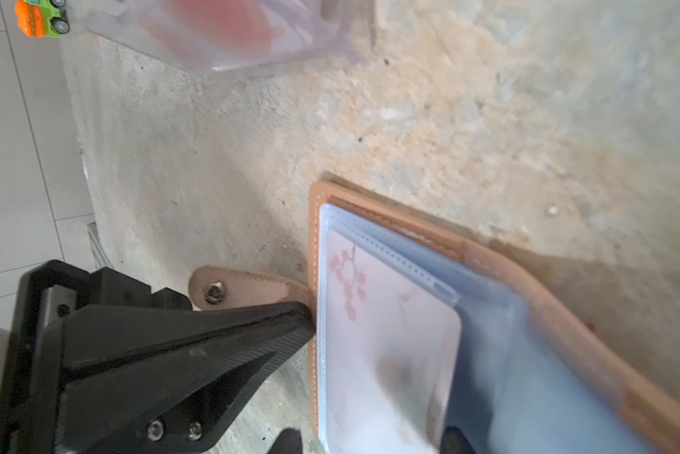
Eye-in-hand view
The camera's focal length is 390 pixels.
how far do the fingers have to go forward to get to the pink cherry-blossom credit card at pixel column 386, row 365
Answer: 2.7 centimetres
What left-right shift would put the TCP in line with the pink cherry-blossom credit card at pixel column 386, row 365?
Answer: Right by 0.6 centimetres
